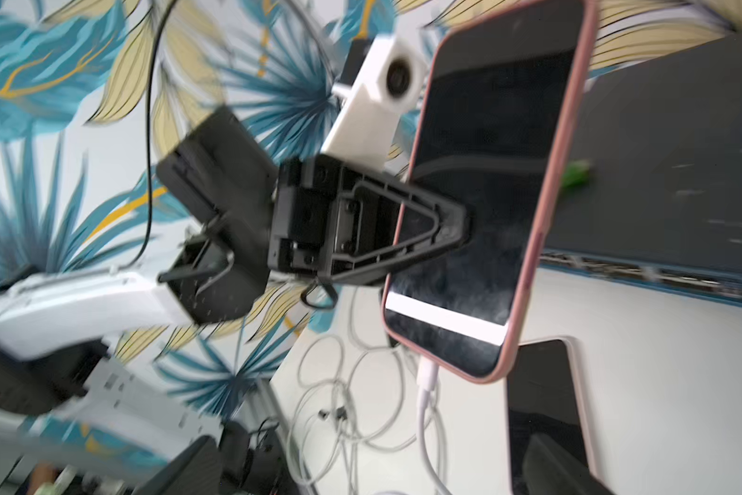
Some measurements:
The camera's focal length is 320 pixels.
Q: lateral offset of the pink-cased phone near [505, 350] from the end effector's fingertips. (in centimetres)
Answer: right 5.6
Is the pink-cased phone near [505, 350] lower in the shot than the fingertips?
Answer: no
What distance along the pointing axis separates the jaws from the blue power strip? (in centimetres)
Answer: 16.7
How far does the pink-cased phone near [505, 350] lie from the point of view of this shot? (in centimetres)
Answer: 13.4
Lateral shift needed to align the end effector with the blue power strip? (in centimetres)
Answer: right 29.1
